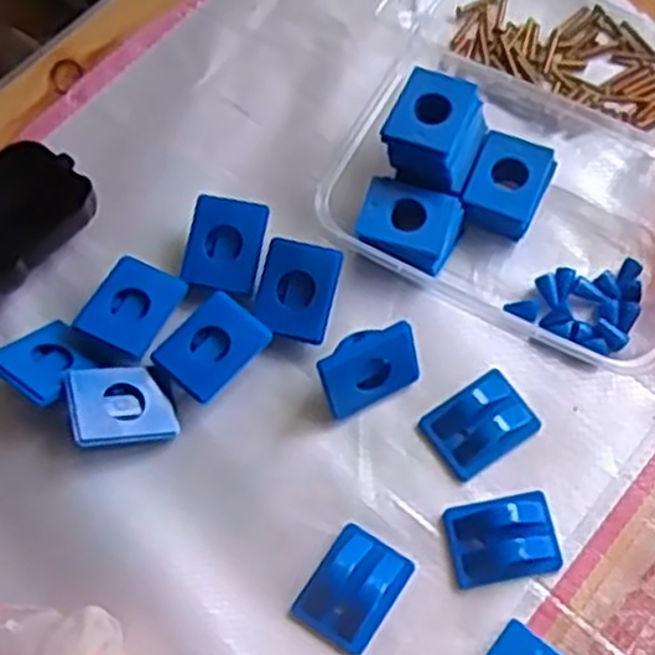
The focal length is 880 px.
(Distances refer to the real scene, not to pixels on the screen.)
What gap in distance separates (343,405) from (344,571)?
72 millimetres

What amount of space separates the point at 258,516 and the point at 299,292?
0.101m

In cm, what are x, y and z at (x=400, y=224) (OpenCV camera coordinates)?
(3.4, -4.7, 41.0)

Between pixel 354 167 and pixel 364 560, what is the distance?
6.96 inches

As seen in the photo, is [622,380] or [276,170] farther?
[276,170]

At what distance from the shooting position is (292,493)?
0.374 m

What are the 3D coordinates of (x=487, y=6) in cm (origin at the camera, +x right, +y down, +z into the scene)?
(8.6, -17.1, 48.4)

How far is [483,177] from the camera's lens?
41.8 cm

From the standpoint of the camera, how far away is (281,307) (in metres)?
0.399

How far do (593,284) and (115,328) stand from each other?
0.712 feet

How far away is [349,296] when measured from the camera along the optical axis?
41.9cm

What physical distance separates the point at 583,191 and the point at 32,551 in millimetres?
304

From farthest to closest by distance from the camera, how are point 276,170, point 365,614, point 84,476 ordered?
point 276,170, point 84,476, point 365,614

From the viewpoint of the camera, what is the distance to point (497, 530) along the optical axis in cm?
35.6

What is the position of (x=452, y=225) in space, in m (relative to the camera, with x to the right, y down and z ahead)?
(0.058, -0.046, 0.406)

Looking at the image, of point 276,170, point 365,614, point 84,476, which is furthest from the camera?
point 276,170

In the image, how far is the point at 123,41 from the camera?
48.3cm

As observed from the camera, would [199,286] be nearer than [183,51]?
Yes

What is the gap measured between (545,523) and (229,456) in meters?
0.138

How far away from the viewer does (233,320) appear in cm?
39.1

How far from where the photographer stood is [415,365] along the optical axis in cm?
38.8

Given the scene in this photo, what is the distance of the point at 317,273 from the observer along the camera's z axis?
0.398m
